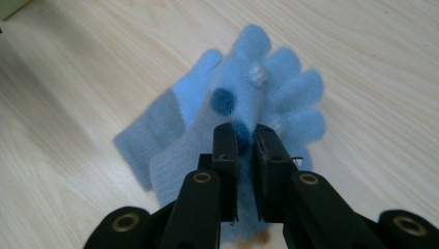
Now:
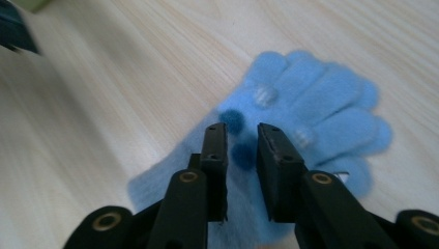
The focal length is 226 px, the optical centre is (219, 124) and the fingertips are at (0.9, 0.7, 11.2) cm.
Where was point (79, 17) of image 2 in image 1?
[46, 24]
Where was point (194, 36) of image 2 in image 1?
[140, 40]
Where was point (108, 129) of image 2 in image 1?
[76, 108]
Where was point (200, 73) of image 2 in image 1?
[145, 66]
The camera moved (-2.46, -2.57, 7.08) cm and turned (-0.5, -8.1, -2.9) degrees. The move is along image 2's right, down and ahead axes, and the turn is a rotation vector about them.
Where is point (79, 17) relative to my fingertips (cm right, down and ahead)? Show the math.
In image 1: (46, 24)
Lens distortion: small
Corrected for the turn = (46, 24) rotated by (0.5, 8.1, 2.9) degrees = (96, 23)
Parallax in x = 96 − 79 = 17 px
Pixels from centre = 96 − 219 = -123 px
Depth = (focal length × move right − pixels from centre × move ahead) ÷ parallax = (226 × (-2.46) − (-123) × 7.08) ÷ 17 = (-555.96 − (-870.84)) ÷ 17 = 314.88 ÷ 17 = 18.5 cm
Right of the camera ≈ -11.6 cm
Down from the camera ≈ -8.9 cm
From the fingertips = (right, down, depth) − fingertips = (-11.6, -8.9, 18.5) − (0.9, 0.7, 11.2) = (-12.5, -9.6, 7.3) cm
Between the fingers? no
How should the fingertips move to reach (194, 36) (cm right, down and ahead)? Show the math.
In image 1: (140, 40)
Lens distortion: small
Corrected for the turn = (140, 40) rotated by (0.5, 8.1, 2.9) degrees = (178, 38)
Parallax in x = 178 − 194 = -16 px
Pixels from centre = 178 − 219 = -41 px
Depth = (focal length × move right − pixels from centre × move ahead) ÷ parallax = (226 × (-2.46) − (-41) × 7.08) ÷ (-16) = (-555.96 − (-290.28)) ÷ (-16) = -265.68 ÷ (-16) = 16.6 cm
Right of the camera = (x − centre x) × depth ÷ focal length = (194 − 219) × 16.6 ÷ 226 = -1.8 cm
Down from the camera = (y − centre y) × depth ÷ focal length = (36 − 124) × 16.6 ÷ 226 = -6.5 cm
From the fingertips = (right, down, depth) − fingertips = (-1.8, -6.5, 16.6) − (0.9, 0.7, 11.2) = (-2.7, -7.2, 5.4) cm
Between the fingers? no
